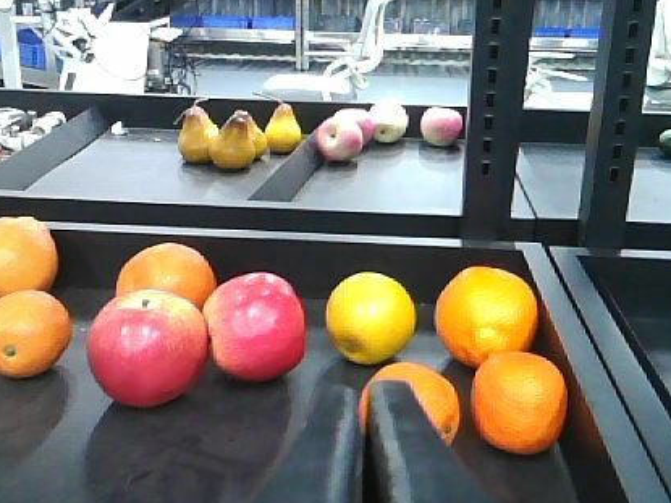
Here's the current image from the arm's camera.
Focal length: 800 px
From the camera's viewpoint, the closer of point (535,429) and point (340,105) is point (535,429).
The z-distance from the camera to point (329,128) is 141.3cm.
Seen from the camera, of point (405,246) and point (602,481) the further one is point (405,246).
Of point (623,16) and point (579,463), the one farther from the camera is point (623,16).
A straight line from point (405,246) to point (579,463) would be 34.9cm long.
